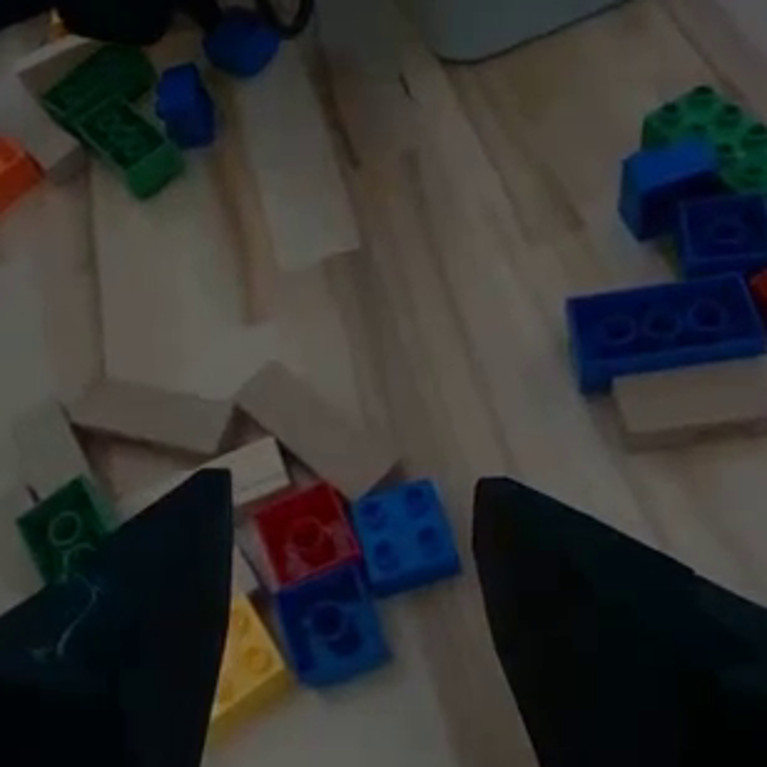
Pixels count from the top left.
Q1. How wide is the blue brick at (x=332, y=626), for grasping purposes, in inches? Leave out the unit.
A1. 1.2

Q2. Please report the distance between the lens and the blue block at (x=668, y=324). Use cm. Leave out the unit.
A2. 30.1

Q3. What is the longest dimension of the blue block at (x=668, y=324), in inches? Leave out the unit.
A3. 2.6

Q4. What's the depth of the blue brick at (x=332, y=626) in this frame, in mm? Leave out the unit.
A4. 278

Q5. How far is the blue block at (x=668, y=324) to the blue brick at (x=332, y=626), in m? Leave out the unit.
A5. 0.166

